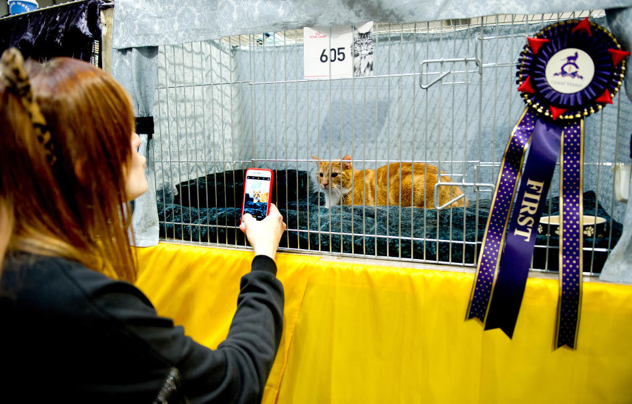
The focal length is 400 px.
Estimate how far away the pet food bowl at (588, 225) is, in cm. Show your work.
Opposite edges: (538, 225), (606, 227)
Real size ≈ 21.4 cm
Apparent size = √((606 − 538)² + (227 − 225)²) = 68 px
Depth = focal length × real size / apparent size = 400 × 21.4 / 68 = 125.9 cm
